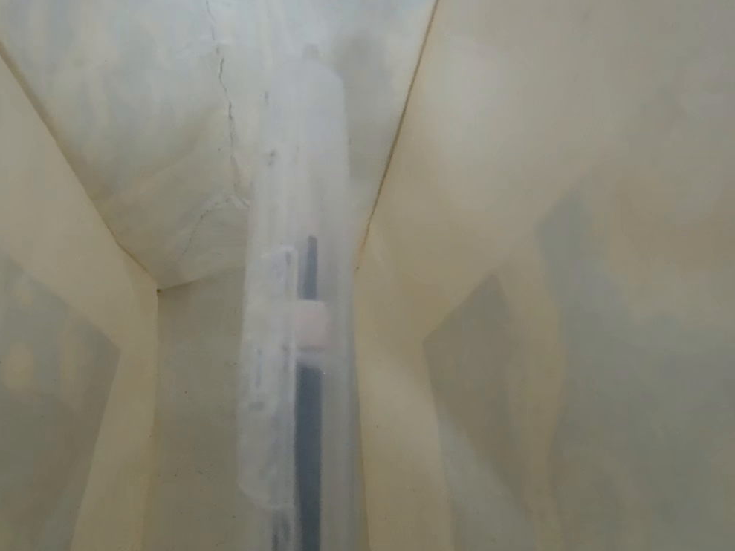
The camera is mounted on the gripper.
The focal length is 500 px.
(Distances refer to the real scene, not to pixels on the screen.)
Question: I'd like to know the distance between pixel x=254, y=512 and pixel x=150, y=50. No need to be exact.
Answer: Around 110 mm

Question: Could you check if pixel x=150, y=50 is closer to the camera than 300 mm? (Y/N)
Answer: Y

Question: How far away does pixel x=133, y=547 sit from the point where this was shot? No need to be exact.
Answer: Around 214 mm

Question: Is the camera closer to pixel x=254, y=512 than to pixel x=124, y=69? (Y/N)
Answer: Y

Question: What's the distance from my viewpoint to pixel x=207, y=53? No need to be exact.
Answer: Around 129 mm

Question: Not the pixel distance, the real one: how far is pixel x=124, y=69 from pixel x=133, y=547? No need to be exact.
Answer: Around 199 mm

